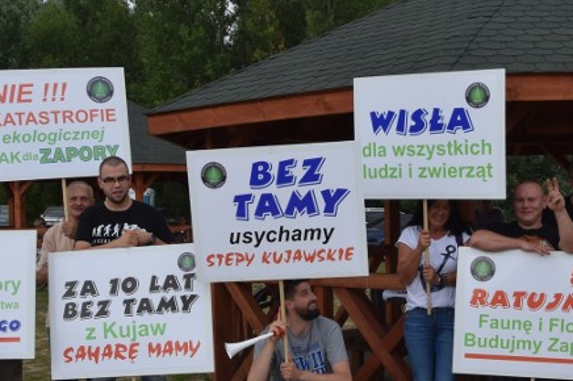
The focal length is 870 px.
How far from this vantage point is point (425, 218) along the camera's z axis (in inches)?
204

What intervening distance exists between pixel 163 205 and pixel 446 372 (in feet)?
92.2

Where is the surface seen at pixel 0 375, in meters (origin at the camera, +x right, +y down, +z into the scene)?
(-1.81, 1.17, 5.58)

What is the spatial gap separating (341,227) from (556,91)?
5.26 ft

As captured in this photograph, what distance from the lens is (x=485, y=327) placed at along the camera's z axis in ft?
16.7

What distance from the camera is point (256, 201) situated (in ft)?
16.2

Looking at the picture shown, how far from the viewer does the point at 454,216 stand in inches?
216

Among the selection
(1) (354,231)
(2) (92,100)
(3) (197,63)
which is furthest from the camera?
(3) (197,63)

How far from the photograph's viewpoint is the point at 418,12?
24.6 ft

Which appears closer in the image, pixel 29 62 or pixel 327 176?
pixel 327 176

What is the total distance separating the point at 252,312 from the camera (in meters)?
6.74

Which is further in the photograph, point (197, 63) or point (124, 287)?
point (197, 63)

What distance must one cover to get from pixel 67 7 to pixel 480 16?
38.1 m

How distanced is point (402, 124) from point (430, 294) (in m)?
1.05

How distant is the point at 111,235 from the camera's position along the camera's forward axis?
552cm

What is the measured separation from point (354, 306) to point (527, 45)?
2.14 metres

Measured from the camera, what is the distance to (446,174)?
5082 millimetres

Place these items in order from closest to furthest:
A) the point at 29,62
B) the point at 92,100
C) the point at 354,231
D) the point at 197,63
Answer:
1. the point at 354,231
2. the point at 92,100
3. the point at 197,63
4. the point at 29,62

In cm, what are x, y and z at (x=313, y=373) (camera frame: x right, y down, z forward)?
(15, 105, 492)

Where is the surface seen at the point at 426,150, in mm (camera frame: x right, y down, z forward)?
(835, -239, 5127)

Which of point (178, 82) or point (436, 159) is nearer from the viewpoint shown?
point (436, 159)

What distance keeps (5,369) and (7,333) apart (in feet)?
1.16

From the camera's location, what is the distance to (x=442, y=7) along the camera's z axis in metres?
7.24
